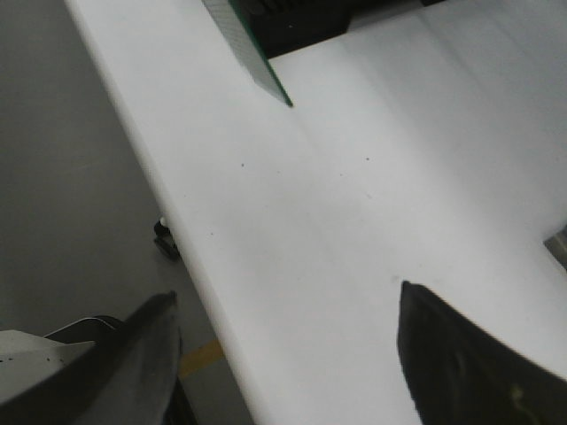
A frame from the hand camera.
Operator: Relative to the hand, does the perforated green board located at (246,53) fall on the left or right?
Robot: left
Operator: Tell me the along-axis distance from the gripper's tips to the perforated green board located at (246,53). Answer in cm.
Robot: 23.2
